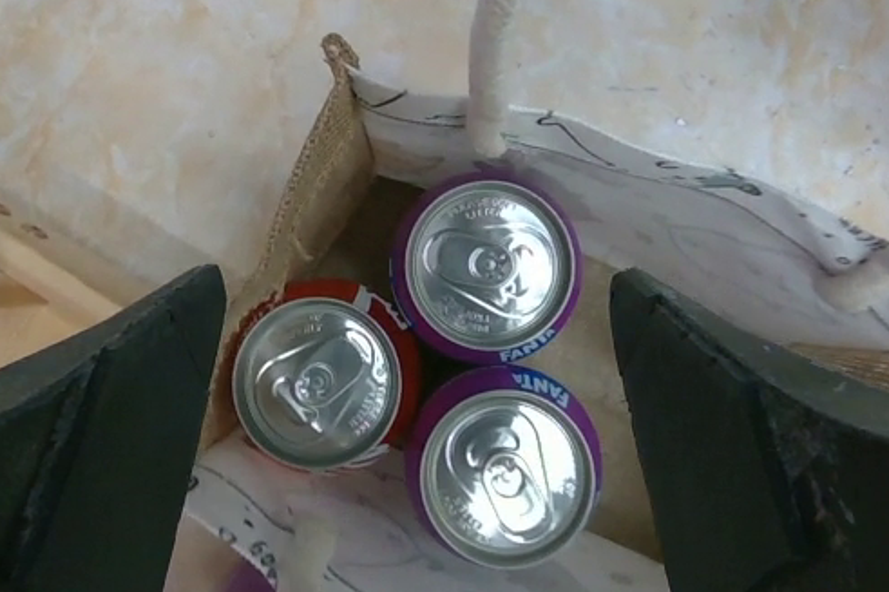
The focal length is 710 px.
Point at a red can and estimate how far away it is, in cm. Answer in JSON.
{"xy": [325, 379], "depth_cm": 22.2}
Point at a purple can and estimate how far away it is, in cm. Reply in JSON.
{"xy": [502, 455], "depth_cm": 21.8}
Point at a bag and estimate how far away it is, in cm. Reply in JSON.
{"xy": [784, 268], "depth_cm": 22.8}
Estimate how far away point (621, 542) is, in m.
0.32
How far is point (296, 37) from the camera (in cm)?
35.6
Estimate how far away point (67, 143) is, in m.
0.35
